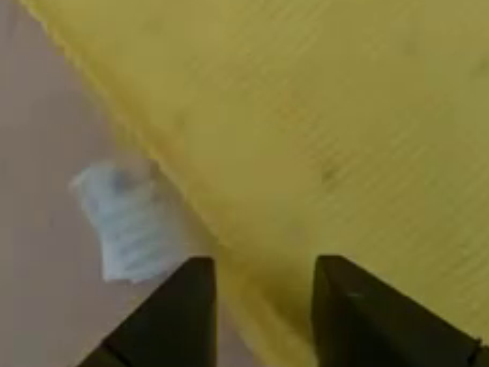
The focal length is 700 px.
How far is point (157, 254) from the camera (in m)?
0.131
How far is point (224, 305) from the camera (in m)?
0.128
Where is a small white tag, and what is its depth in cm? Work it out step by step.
Pixel: (123, 222)
Edges: (95, 234), (178, 204)
Size in the image = √((178 - 95)² + (234 - 204)²) = 88 px
Real size ≈ 1.7 cm
Distance from the camera = focal length · real size / size in the image = 700 · 1.7 / 88 = 13.5 cm
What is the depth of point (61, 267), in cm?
13.3
